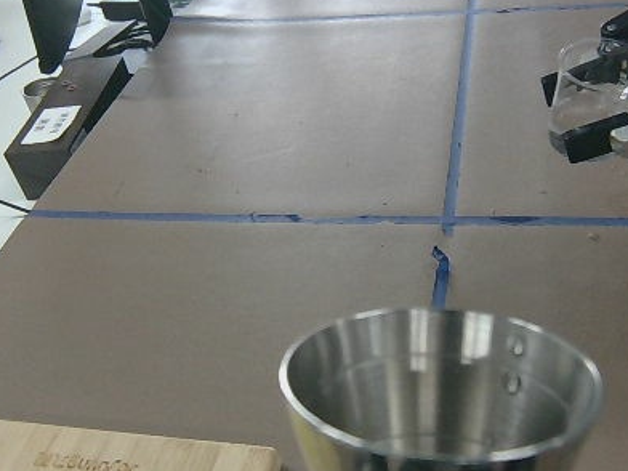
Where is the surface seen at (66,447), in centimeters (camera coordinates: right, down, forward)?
(-15.7, 13.5, 49.0)

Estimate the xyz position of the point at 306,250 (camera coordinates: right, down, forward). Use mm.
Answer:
(-6, 13, 625)

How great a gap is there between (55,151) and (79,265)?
27.8cm

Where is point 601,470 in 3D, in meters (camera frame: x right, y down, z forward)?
(0.169, 0.139, 0.430)

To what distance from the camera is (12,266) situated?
2.203ft

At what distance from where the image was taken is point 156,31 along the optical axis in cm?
111.0

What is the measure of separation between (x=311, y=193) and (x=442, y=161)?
126mm

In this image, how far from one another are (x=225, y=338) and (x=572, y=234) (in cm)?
28.4

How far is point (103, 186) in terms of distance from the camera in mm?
746

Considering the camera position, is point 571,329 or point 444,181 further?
point 444,181

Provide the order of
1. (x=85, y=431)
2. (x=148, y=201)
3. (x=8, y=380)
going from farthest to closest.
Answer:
(x=148, y=201) > (x=8, y=380) > (x=85, y=431)

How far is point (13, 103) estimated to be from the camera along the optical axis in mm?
1136

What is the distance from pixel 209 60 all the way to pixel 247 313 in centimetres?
44.6

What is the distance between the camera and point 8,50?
1.290m

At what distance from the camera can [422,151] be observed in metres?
0.705

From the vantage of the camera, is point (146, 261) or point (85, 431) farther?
point (146, 261)

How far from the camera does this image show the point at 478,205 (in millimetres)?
630

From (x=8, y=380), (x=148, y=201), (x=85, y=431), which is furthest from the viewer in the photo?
(x=148, y=201)

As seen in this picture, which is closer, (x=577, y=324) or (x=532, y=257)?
(x=577, y=324)

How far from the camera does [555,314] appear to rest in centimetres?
52.5

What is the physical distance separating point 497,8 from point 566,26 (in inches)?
3.82

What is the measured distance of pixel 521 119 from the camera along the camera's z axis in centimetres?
71.7

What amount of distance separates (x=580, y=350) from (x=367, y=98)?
0.393 metres
